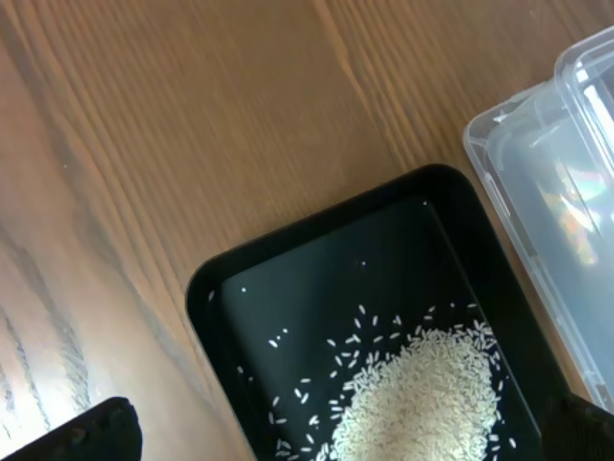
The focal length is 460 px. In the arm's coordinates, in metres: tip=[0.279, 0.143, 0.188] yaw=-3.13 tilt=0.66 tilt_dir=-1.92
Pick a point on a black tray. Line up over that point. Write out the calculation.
Black tray: pixel (395, 253)
Going straight down, the gripper lands at: (250, 359)
Offset right in the image ≈ 0.094 m
Offset up in the image ≈ 0.068 m
Image right, in the arm's axes = (cos(yaw), sin(yaw)) = (cos(-3.13), sin(-3.13)) = (-1.000, -0.012)
Image up, in the arm's axes = (-sin(yaw), cos(yaw)) = (0.012, -1.000)
Move = offset right × image right + offset up × image up = 0.094 × (-1.000, -0.012) + 0.068 × (0.012, -1.000) = (-0.093, -0.069) m
New position = tip + move = (0.279, 0.143) + (-0.093, -0.069) = (0.186, 0.074) m
Distance to move = √((-0.093)² + (-0.069)²) = 0.116 m
Lined up before the move (within 0.02 m)? 0.116 ≥ 0.02, so no
